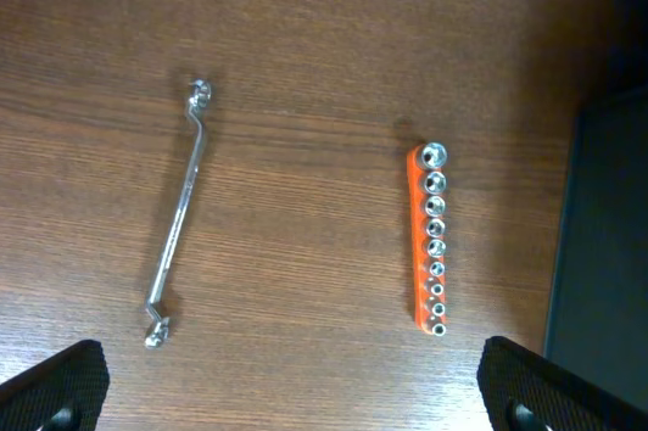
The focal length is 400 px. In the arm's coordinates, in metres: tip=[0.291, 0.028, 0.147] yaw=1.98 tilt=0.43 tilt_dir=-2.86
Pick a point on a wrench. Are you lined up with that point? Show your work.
Wrench: at (199, 99)
Spot straight below the gripper: (278, 265)
Gap right in the picture ~ -0.049 m
Gap up in the picture ~ 0.102 m
Picture right, in the arm's axes = (cos(yaw), sin(yaw)) = (cos(1.98), sin(1.98)) = (-0.398, 0.917)
Picture up, in the arm's axes = (-sin(yaw), cos(yaw)) = (-0.917, -0.398)
Move = gap right * picture right + gap up * picture up = -0.049 * (-0.398, 0.917) + 0.102 * (-0.917, -0.398) = (-0.074, -0.086) m
Goal = tip + move = (0.291, 0.028) + (-0.074, -0.086) = (0.217, -0.058) m
Length of the move = sqrt((-0.074)**2 + (-0.086)**2) = 0.113 m
Lined up (within 0.02 m)? 0.113 >= 0.02, so no
